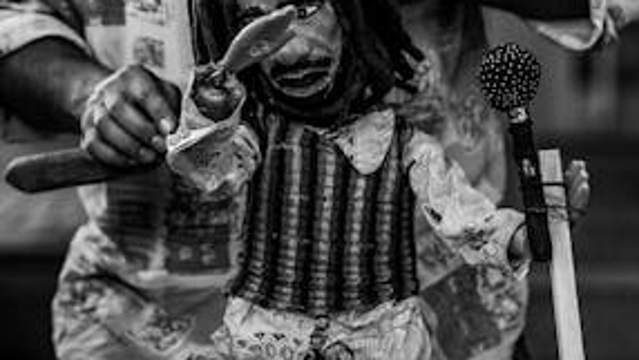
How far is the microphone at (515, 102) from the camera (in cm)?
352.7
